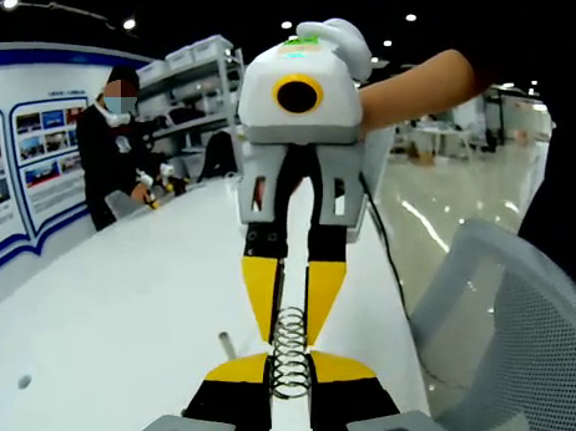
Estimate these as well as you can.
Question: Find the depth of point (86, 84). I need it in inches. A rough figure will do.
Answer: 75 in

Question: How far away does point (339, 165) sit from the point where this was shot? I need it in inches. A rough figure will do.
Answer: 7 in

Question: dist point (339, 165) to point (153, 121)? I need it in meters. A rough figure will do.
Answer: 2.54 m

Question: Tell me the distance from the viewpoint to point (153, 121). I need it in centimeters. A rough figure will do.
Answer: 216 cm

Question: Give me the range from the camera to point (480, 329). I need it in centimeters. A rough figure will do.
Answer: 21 cm

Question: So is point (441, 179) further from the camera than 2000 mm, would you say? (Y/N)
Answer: Y

